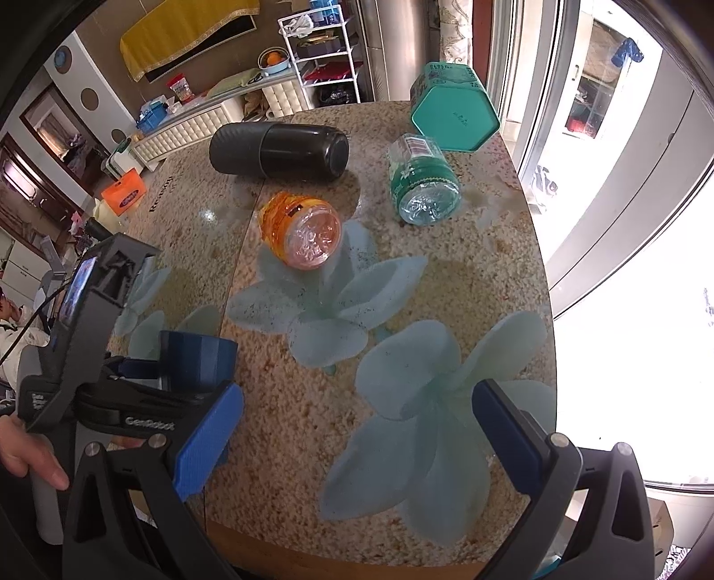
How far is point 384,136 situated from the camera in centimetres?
32.3

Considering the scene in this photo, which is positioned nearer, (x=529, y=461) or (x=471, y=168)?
(x=529, y=461)

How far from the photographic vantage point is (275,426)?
0.709ft

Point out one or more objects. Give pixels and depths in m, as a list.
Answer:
- teal hexagonal tin [453,109]: 0.238 m
- orange bottle [301,230]: 0.214 m
- black flask [279,152]: 0.259 m
- green bottle [422,188]: 0.211 m

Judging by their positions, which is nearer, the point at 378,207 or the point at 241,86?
the point at 378,207

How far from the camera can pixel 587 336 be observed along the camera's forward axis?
0.529m

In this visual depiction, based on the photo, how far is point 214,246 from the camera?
0.301m

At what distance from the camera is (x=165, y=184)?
0.392 metres

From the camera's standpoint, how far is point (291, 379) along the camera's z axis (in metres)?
0.229

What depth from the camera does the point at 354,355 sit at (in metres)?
0.229

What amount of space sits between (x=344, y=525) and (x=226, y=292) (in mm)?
259

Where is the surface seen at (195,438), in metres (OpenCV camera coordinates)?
(-0.052, 0.043, 0.068)

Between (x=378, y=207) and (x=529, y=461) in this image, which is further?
(x=378, y=207)

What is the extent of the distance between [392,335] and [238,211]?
0.813 feet

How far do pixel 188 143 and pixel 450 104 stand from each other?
233.0 cm

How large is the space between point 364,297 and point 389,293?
2.2 centimetres

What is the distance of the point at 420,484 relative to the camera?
18.2 cm

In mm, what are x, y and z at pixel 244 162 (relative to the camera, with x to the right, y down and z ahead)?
(-138, -168, 277)
